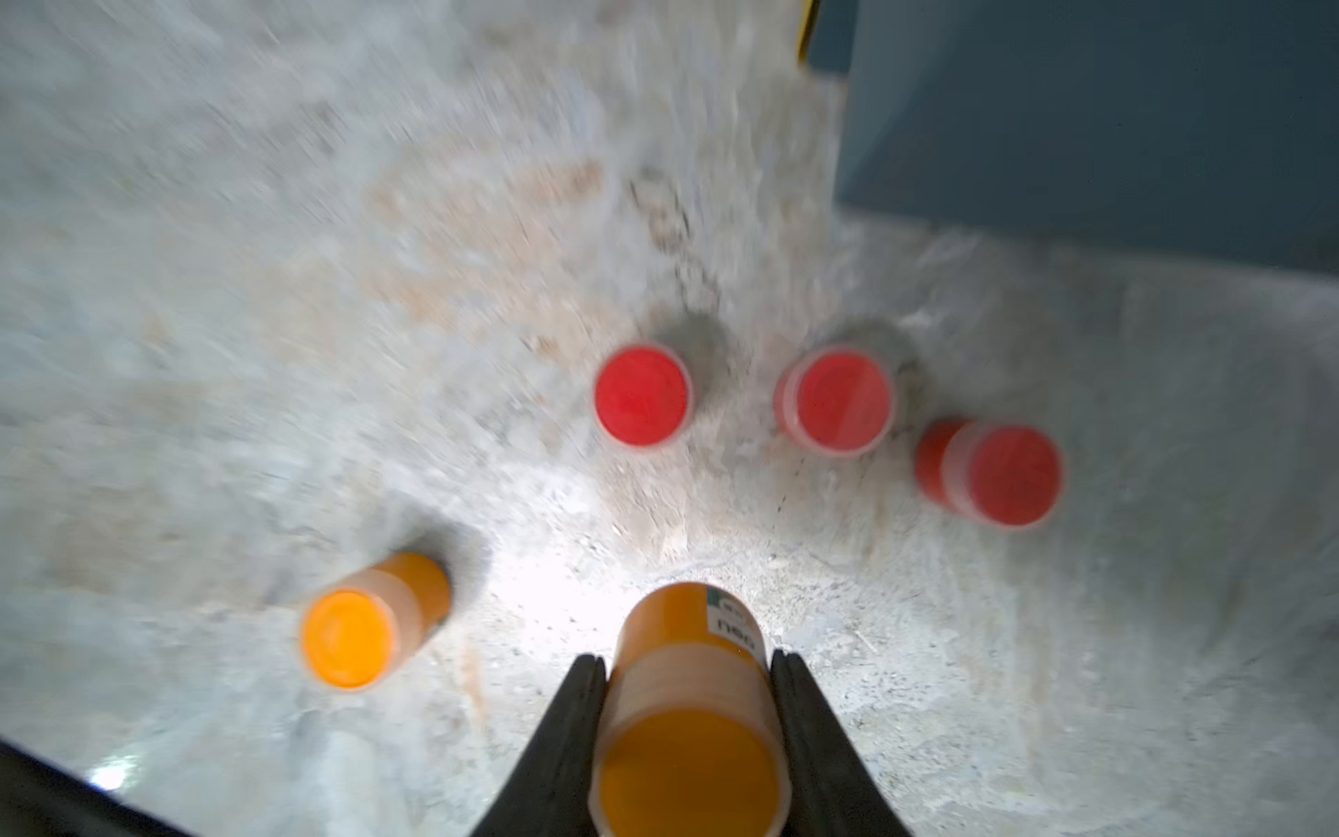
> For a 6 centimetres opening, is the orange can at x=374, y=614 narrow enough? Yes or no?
yes
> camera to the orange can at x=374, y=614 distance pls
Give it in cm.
14.8 centimetres
